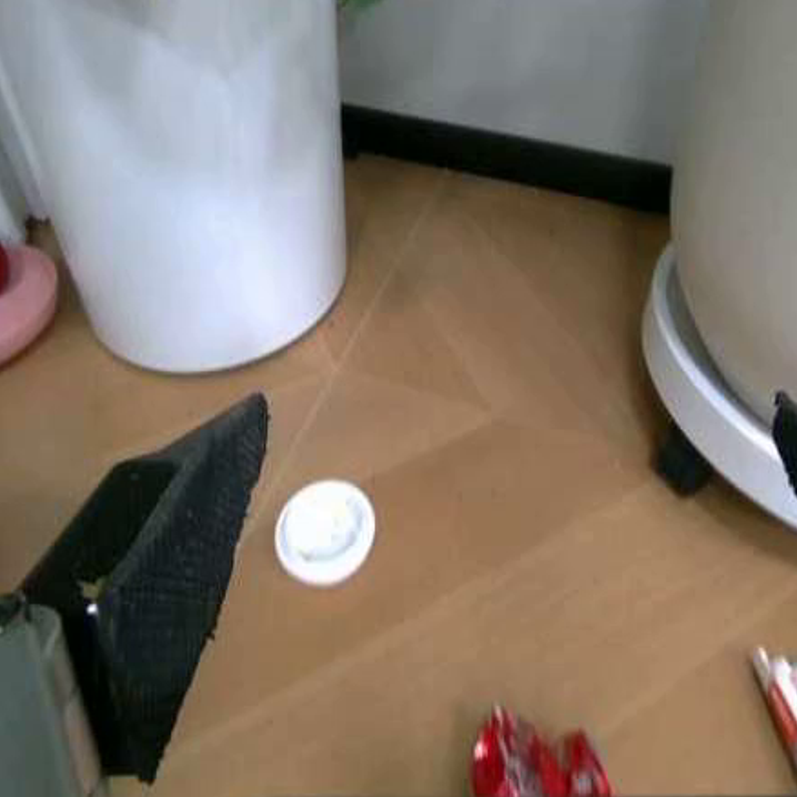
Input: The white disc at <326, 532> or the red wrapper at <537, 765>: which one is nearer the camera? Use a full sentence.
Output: In the comparison between the white disc at <326, 532> and the red wrapper at <537, 765>, the closer to the camera is the red wrapper.
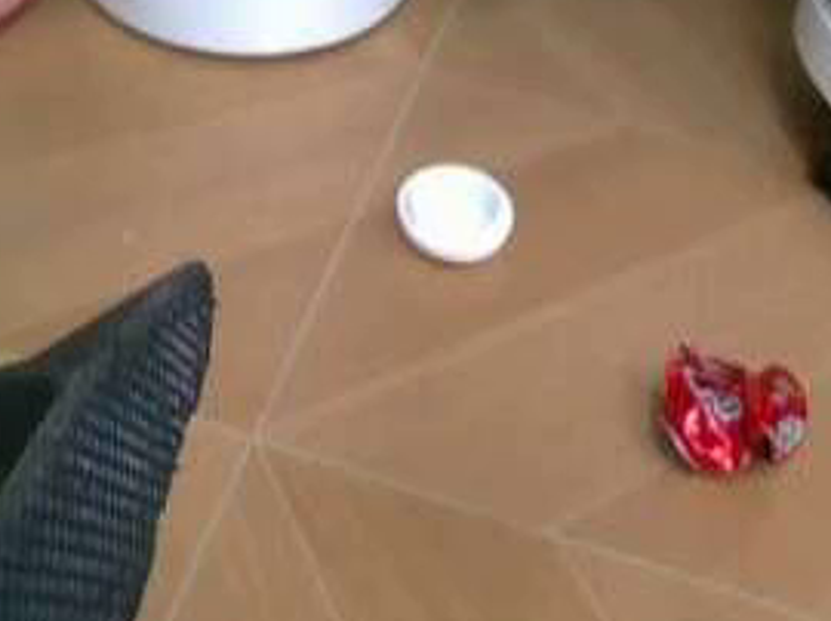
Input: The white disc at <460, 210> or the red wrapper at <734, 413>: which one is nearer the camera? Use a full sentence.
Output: In the comparison between the white disc at <460, 210> and the red wrapper at <734, 413>, the closer to the camera is the red wrapper.
